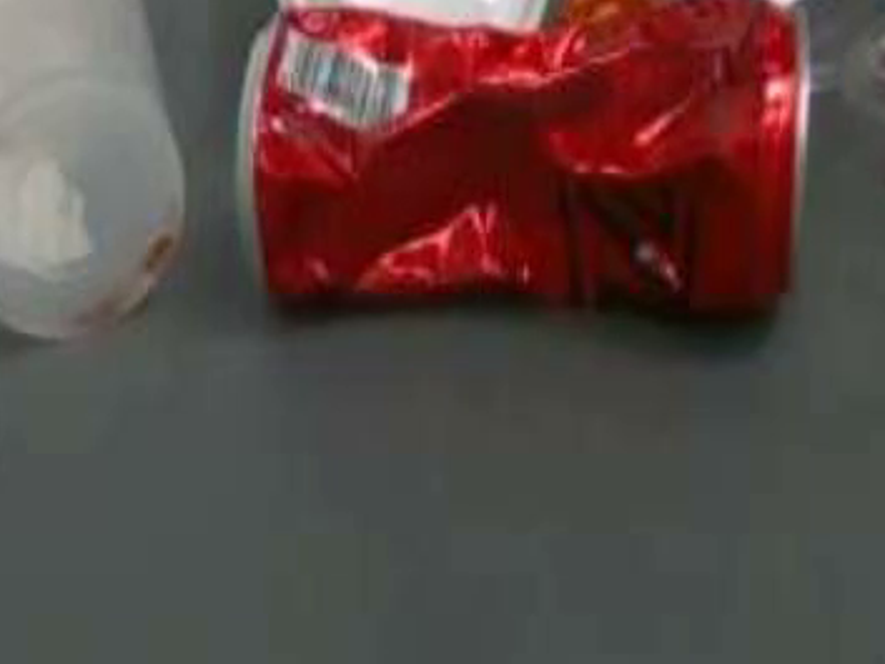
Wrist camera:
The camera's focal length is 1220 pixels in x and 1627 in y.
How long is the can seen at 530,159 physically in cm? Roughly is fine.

13

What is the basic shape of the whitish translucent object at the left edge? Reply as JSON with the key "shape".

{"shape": "cylinder"}

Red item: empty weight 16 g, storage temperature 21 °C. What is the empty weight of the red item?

16 g

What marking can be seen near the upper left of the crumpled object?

It has a barcode of dark stripes on a white patch.

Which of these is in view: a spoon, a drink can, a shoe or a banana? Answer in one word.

Can

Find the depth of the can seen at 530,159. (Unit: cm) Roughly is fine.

30

